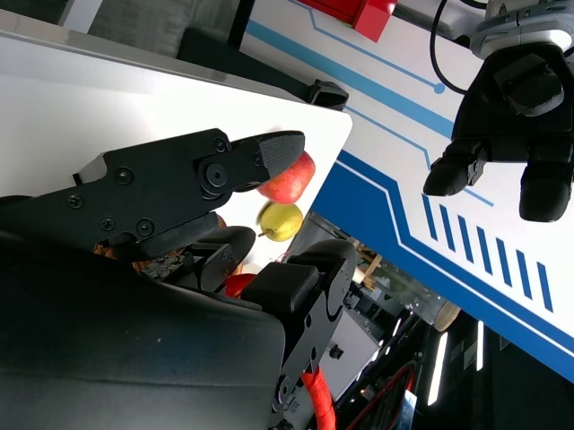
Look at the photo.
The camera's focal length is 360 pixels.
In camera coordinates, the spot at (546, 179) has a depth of 25 centimetres.
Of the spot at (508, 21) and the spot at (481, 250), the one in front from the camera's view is the spot at (508, 21).
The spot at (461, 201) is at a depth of 73 centimetres.
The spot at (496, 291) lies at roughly 78 centimetres from the camera.
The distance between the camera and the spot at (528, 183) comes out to 26 centimetres.
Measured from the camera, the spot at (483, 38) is 28 centimetres away.
